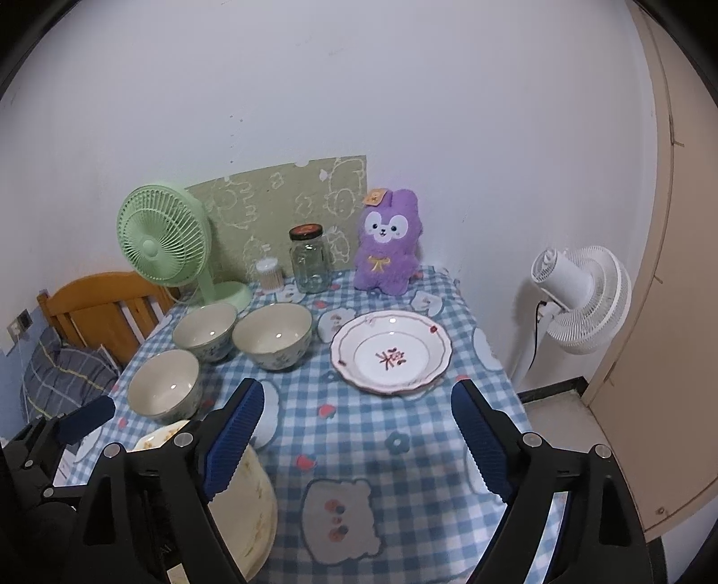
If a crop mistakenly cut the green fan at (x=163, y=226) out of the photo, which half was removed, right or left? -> left
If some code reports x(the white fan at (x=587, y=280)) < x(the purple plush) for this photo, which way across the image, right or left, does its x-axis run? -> left
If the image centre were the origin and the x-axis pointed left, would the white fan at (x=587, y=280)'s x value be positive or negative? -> negative
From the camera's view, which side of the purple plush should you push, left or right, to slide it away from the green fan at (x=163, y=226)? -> left
